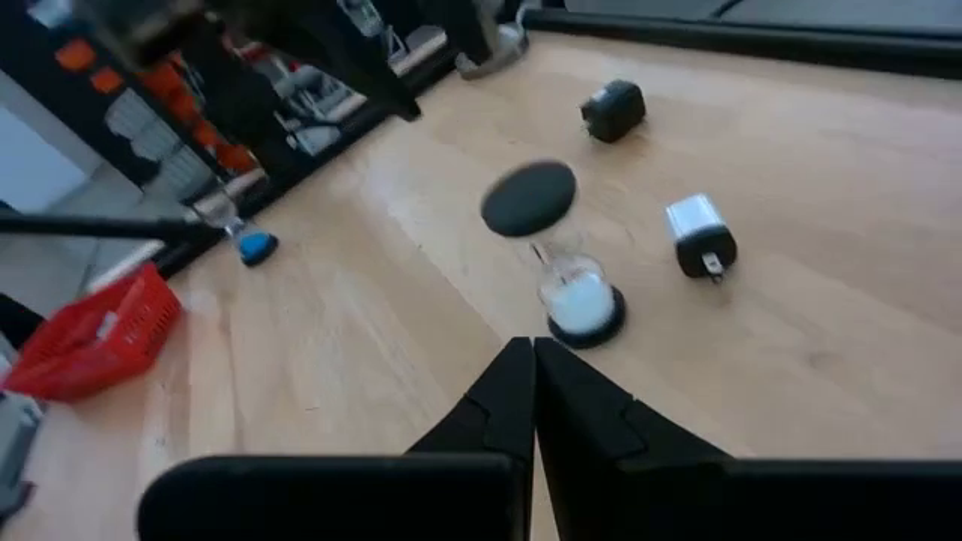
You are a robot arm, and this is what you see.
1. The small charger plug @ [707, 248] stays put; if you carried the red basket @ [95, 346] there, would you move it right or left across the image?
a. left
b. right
b. right
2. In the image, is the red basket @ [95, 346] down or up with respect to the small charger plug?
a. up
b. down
b. down
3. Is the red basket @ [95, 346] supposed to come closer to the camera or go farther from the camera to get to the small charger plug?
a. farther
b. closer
b. closer
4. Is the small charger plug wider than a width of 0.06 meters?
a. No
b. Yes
a. No
